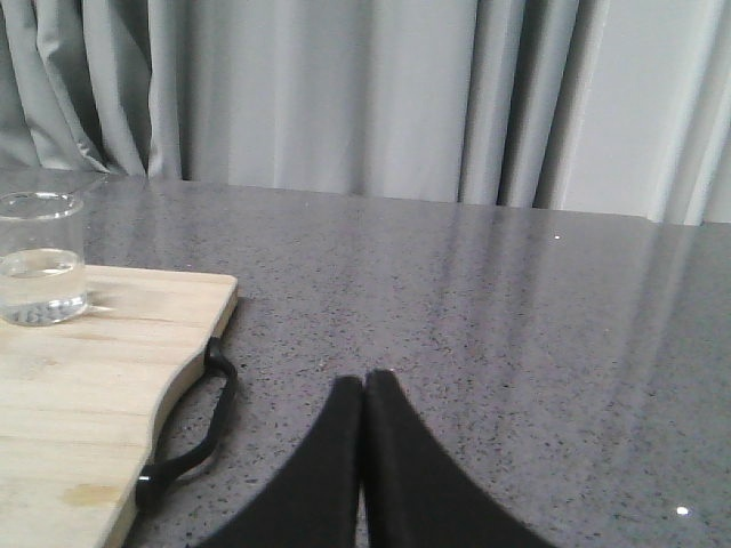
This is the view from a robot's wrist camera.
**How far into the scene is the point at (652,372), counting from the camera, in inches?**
approximately 13.8 inches

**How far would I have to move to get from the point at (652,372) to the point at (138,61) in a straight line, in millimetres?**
approximately 612 millimetres

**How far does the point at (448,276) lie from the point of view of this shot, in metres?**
approximately 0.468 metres

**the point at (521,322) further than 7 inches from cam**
yep

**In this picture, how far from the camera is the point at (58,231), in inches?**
approximately 11.5 inches

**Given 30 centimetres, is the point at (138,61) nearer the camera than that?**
nope

